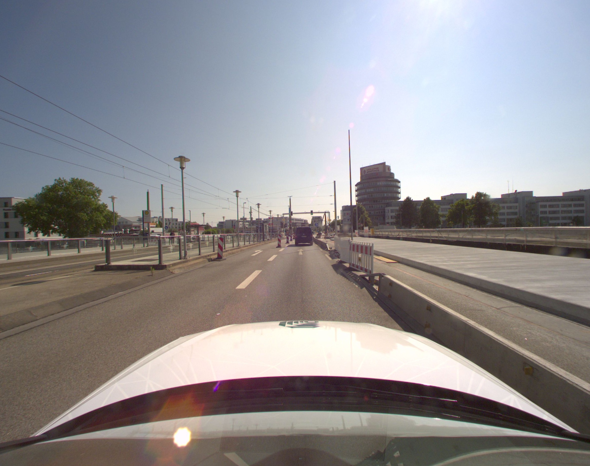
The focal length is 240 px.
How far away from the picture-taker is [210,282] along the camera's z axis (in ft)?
24.1

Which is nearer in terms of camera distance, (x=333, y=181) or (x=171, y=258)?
(x=171, y=258)

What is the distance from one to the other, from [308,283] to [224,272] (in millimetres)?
3575

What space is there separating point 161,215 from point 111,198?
66.2ft

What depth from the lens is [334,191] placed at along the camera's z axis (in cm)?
4103

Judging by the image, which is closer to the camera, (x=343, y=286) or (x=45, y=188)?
(x=343, y=286)

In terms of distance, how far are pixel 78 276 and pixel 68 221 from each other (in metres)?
77.5

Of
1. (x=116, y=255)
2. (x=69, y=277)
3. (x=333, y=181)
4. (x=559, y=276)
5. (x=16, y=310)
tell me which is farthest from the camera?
(x=333, y=181)

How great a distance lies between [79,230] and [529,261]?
92451 mm

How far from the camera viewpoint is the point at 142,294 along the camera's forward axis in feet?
19.9

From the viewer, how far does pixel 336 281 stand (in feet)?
23.4

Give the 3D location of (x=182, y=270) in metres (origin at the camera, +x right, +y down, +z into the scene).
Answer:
(-4.42, 1.44, 9.61)

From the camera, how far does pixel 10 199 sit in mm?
71203

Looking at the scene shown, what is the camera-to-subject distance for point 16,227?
71481 millimetres

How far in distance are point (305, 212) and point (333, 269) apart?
156ft

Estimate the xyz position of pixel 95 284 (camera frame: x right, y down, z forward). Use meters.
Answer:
(-5.34, 1.36, 6.55)

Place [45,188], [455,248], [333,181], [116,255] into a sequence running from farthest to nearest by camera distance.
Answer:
[45,188]
[333,181]
[116,255]
[455,248]

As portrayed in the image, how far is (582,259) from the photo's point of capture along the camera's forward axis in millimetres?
8256

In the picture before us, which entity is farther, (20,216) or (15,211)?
(20,216)

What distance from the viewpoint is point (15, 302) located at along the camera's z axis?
4908 mm

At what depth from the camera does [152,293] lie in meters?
6.12

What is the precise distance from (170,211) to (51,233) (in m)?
70.8

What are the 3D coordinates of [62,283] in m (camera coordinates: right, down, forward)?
(-6.47, 1.38, 6.80)
